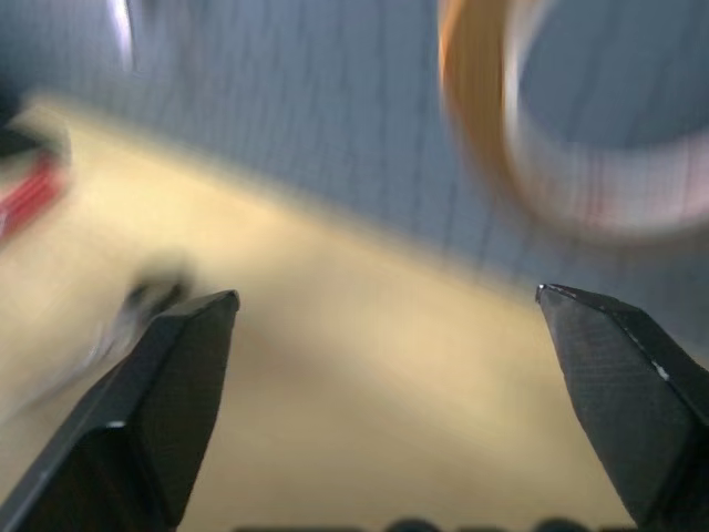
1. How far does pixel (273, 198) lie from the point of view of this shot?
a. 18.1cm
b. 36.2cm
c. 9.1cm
b
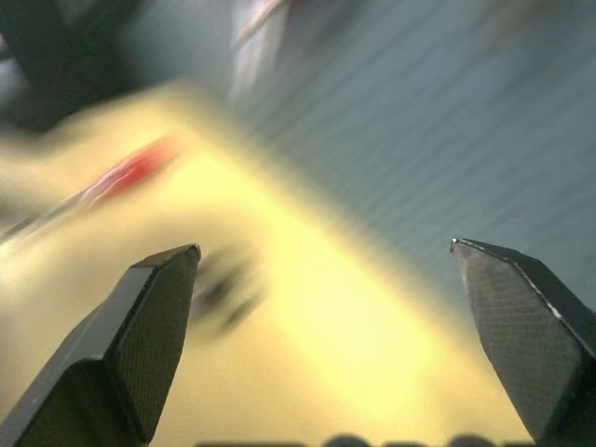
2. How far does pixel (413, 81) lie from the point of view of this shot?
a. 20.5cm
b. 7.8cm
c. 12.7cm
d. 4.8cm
a
